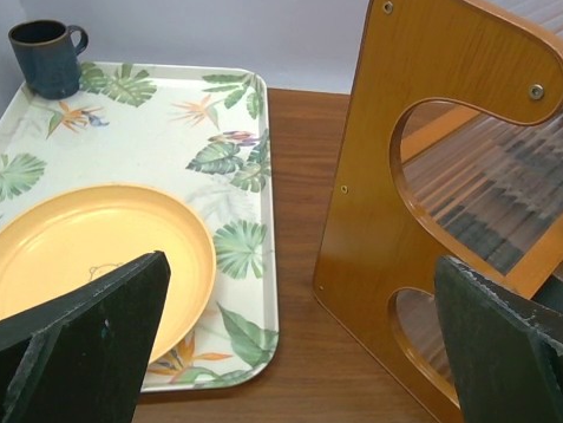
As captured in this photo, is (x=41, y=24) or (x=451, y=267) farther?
(x=41, y=24)

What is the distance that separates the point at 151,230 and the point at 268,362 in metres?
0.18

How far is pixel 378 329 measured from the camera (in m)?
0.38

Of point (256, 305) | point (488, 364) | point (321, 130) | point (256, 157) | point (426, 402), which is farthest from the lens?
point (321, 130)

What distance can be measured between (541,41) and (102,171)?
1.528ft

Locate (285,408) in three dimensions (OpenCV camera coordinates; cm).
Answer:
(0.4, 15.7, 37.6)

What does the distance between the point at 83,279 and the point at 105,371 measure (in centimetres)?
34.9

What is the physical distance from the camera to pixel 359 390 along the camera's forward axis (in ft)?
1.27

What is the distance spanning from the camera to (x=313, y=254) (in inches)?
18.74

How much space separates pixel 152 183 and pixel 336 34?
13.04 inches

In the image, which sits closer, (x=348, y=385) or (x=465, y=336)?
(x=465, y=336)

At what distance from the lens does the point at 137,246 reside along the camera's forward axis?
17.91 inches

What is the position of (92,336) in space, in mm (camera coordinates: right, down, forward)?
(-40, 26, 103)

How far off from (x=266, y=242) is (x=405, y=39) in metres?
0.28

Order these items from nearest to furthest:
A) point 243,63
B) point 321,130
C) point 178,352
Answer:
point 178,352
point 321,130
point 243,63

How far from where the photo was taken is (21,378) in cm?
8.0

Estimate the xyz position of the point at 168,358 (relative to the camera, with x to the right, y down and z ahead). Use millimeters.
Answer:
(-92, 121, 393)

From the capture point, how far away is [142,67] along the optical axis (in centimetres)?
65.1

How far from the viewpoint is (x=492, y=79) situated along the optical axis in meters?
0.20

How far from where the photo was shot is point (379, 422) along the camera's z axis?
1.218 ft

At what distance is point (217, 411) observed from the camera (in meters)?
0.37

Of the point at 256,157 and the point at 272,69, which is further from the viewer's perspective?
the point at 272,69

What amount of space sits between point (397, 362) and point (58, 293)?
296mm
